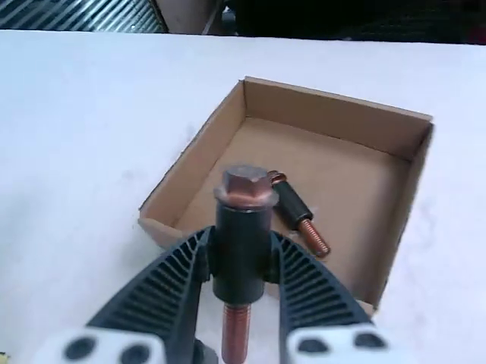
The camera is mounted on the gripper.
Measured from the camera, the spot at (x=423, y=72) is 335 mm away.
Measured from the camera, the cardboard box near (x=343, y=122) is 280 mm away.
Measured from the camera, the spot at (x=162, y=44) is 426 mm away.
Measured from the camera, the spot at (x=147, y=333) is 78 mm away.
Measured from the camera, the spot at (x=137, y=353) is 71 mm away.
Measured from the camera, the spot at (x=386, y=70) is 343 mm away.
